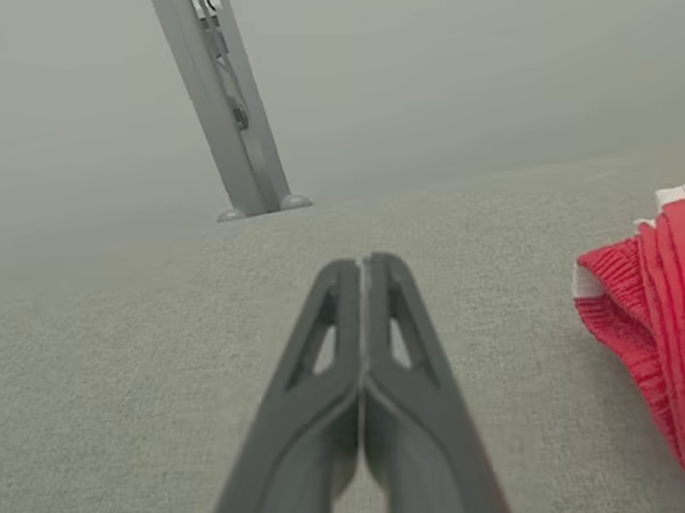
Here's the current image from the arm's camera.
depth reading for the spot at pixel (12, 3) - 73.8 cm.
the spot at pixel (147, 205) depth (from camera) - 86.3 cm.
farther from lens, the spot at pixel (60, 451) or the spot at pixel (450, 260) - The spot at pixel (450, 260).
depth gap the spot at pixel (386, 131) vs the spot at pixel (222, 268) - 32.4 cm.
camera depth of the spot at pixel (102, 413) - 36.1 cm.
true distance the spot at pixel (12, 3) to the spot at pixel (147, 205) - 26.3 cm.
